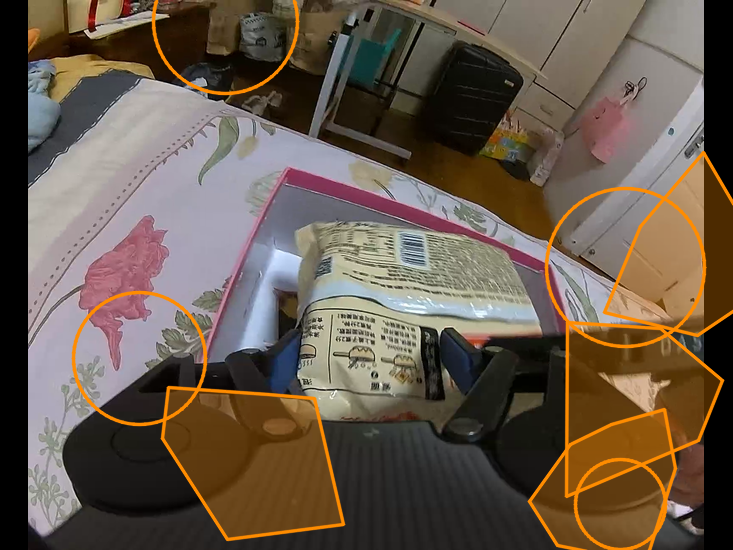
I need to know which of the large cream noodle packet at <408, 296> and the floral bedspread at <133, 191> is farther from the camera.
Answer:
the floral bedspread
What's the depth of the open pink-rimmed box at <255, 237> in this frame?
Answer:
20.5 centimeters
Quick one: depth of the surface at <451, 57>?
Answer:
114.7 centimeters
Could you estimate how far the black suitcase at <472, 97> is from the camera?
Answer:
125.9 centimeters
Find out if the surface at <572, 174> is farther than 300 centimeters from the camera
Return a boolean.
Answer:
false
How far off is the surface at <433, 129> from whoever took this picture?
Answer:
143.5 centimeters
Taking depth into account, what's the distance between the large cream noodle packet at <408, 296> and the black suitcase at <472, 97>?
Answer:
142.1 centimeters
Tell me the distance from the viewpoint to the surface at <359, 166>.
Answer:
45.8 centimeters
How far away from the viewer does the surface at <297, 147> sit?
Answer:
44.5 centimeters
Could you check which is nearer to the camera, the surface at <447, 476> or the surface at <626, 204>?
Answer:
the surface at <447, 476>
